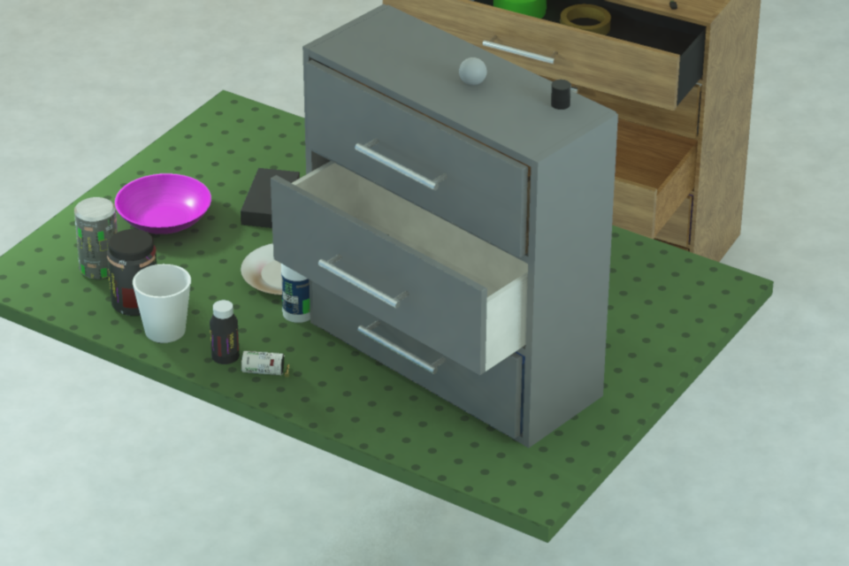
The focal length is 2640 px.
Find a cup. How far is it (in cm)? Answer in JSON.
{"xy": [163, 301], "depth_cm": 406.7}
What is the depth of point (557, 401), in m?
3.93
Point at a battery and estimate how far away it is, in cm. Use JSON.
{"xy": [263, 363], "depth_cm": 404.3}
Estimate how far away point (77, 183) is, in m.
5.73
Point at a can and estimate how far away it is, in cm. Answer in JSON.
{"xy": [95, 235], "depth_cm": 421.0}
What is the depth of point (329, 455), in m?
4.98
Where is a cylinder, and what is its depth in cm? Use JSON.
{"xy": [561, 94], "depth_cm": 372.1}
